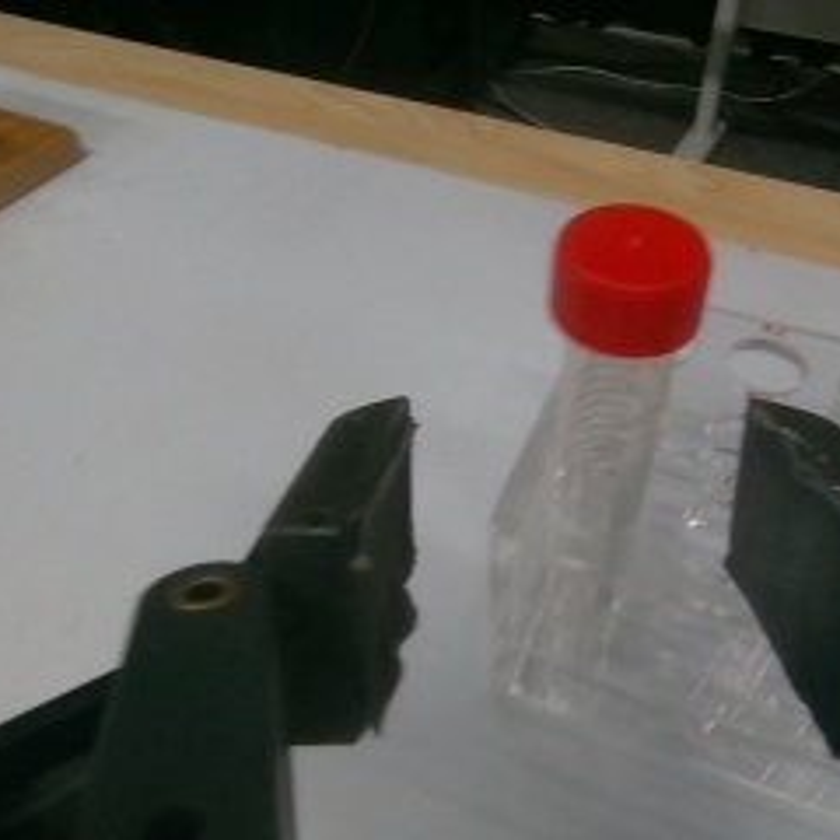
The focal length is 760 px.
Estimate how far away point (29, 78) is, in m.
0.427
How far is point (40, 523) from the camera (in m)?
0.221
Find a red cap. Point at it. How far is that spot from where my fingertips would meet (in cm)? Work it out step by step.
Where the fingertips would meet: at (559, 463), depth ~ 11.2 cm
Red cap: at (631, 264), depth ~ 9.7 cm
Ahead = object depth - fingertip depth = 9.7 - 11.2 = -1.5 cm
Right of the fingertips ~ 0.8 cm
Down from the fingertips ~ -2.6 cm
Distance = sqrt(ahead**2 + right**2 + down**2) = sqrt((-1.5)**2 + 0.8**2 + (-2.6)**2) = 3.1 cm
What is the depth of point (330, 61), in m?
1.454
